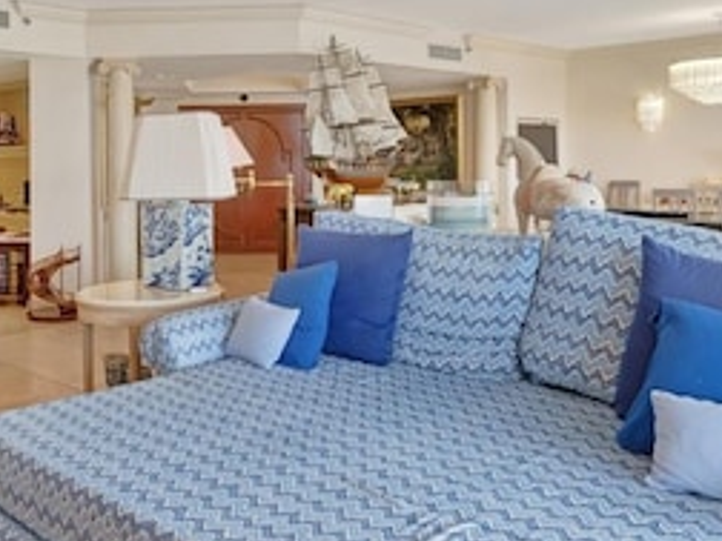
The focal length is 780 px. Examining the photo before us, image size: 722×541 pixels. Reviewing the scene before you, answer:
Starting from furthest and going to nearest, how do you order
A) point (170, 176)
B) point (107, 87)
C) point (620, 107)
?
point (620, 107) > point (107, 87) > point (170, 176)

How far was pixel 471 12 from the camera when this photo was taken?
6.68m

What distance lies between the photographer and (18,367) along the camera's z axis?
15.1 feet

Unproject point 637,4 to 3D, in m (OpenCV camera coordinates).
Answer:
(2.13, -2.18, 6.70)

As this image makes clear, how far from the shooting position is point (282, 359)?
2839mm

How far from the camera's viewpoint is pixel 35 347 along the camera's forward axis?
5.11m

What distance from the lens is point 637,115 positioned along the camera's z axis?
30.7ft

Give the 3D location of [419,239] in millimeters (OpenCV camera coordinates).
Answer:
(187, -131, 3030)

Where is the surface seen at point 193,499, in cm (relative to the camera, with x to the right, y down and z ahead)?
(-39, 50, 177)

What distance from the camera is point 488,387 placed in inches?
107

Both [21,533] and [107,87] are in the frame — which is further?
[107,87]

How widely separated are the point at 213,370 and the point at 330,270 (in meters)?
0.57

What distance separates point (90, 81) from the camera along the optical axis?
226 inches

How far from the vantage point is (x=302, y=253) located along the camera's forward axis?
3.18m

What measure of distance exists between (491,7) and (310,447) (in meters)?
5.22

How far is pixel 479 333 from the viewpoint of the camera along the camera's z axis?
2852mm

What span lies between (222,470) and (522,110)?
25.4 ft

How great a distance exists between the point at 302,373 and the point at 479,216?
6.76ft

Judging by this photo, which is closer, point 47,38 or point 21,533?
point 21,533

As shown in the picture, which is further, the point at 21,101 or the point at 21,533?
the point at 21,101

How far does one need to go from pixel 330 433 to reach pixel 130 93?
4428 millimetres

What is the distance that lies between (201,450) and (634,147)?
27.6 feet

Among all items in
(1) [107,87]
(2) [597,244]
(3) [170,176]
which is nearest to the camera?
(2) [597,244]
